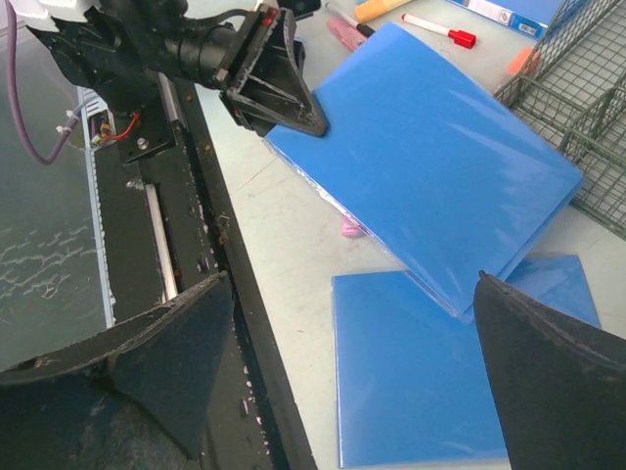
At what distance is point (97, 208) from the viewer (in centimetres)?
53.3

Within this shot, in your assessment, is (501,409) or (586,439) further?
(501,409)

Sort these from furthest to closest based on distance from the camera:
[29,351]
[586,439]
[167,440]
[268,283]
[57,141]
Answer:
[57,141], [29,351], [268,283], [167,440], [586,439]

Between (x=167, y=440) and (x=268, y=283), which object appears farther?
(x=268, y=283)

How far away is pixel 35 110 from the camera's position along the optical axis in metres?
0.648

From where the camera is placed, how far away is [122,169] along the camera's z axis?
548mm

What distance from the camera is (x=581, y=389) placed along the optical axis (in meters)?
0.074

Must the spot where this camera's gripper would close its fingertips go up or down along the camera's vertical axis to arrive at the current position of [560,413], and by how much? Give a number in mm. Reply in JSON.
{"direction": "down", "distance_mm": 20}

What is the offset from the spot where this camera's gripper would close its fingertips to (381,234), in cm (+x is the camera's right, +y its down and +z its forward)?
(4.2, -1.7, 18.8)

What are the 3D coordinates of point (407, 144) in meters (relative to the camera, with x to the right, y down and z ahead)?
(0.080, -0.076, 0.350)

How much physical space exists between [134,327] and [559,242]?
38.4 cm

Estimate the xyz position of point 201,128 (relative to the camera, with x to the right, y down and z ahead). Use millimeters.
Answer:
(-142, -137, 560)

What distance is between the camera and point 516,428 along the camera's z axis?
0.344 ft

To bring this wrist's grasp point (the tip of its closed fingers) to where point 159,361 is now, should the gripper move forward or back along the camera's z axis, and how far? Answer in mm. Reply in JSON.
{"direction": "back", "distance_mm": 52}

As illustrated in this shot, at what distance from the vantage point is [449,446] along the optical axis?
32.0 cm

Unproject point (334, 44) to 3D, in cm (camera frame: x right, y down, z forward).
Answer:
(2.9, -25.2, 55.6)

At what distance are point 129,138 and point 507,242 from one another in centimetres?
47.1

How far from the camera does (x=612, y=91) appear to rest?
1.099 ft

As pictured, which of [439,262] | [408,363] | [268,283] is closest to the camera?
[439,262]

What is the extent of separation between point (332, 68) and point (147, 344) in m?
0.510

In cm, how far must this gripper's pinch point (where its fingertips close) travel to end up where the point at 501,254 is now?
21.9

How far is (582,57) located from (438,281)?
340mm

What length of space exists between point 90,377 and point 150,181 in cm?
49.3

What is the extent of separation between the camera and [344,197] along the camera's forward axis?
348 millimetres

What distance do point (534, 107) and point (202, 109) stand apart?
40.9 cm

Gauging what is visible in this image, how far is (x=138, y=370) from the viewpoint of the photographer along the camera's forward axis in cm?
8.8
